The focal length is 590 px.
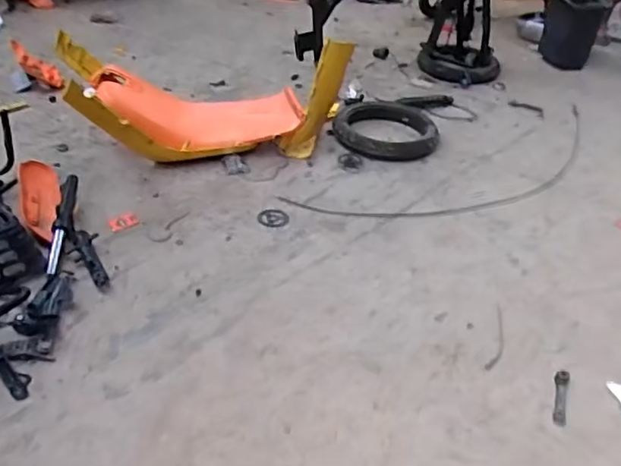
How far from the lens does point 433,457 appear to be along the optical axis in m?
1.05

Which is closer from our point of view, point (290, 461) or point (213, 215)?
point (290, 461)

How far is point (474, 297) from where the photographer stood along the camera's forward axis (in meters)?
1.39

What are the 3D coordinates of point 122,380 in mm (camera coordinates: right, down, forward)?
(-359, 282, 1118)

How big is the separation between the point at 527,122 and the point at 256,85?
1059mm

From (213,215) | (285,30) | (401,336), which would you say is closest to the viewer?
(401,336)

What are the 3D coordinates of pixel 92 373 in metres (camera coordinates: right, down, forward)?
(-0.419, 0.271, 1.128)

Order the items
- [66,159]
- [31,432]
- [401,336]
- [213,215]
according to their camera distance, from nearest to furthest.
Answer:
[31,432] < [401,336] < [213,215] < [66,159]

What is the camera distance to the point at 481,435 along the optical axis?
1.09 m

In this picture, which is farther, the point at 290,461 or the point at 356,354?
the point at 356,354

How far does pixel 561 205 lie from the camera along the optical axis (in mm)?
1781

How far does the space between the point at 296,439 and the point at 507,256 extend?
0.80 m

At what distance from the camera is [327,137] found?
1.98 m

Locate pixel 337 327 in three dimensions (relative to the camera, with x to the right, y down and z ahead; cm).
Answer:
(5.6, 19.7, 122.0)

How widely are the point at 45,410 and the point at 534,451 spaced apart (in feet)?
2.90

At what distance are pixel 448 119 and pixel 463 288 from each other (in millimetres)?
950

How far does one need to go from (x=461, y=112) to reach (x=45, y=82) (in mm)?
1584

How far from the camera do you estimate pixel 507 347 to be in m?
1.26

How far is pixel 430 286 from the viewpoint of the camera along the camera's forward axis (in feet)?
4.66

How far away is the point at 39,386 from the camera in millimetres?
1083

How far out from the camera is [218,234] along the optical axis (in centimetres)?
153.7

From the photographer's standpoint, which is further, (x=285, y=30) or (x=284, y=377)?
(x=285, y=30)

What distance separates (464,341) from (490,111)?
1271 millimetres
